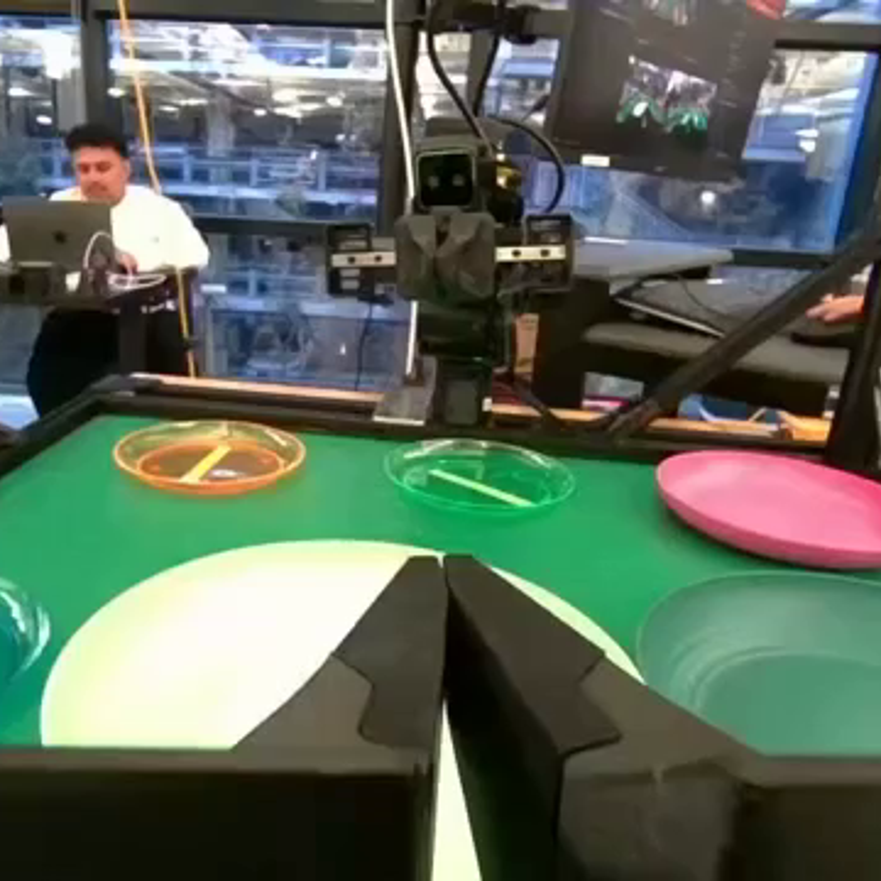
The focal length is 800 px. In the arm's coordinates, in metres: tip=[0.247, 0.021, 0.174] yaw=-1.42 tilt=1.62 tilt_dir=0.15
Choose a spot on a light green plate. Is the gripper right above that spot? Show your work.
Light green plate: pixel (233, 642)
Spot straight below the gripper: below the image
Offset right in the image ≈ -0.061 m
Offset up in the image ≈ 0.249 m
Image right, in the arm's axes = (cos(yaw), sin(yaw)) = (cos(-1.42), sin(-1.42)) = (0.150, -0.989)
Image up, in the arm's axes = (-sin(yaw), cos(yaw)) = (0.989, 0.150)
Move = offset right × image right + offset up × image up = -0.061 × (0.150, -0.989) + 0.249 × (0.989, 0.150) = (0.237, 0.098) m
Target = tip + move = (0.247, 0.021) + (0.237, 0.098) = (0.484, 0.119) m
Distance to move = √(0.237² + 0.098²) = 0.256 m
Lined up (within 0.02 m)? 0.256 ≥ 0.02, so no
